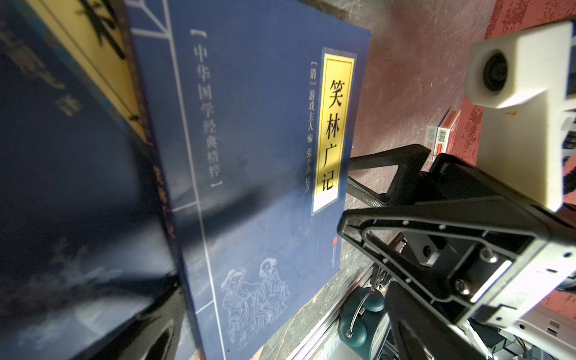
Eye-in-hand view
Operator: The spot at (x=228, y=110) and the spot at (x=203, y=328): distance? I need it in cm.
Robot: around 9.4 centimeters
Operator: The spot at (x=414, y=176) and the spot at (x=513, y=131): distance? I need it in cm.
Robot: around 6.3 centimeters
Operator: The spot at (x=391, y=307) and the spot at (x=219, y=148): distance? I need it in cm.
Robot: around 9.8 centimeters
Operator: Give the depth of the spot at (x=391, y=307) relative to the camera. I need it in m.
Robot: around 0.090 meters
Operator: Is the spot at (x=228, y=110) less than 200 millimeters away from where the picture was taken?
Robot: yep
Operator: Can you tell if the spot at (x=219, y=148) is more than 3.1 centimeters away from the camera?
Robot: yep
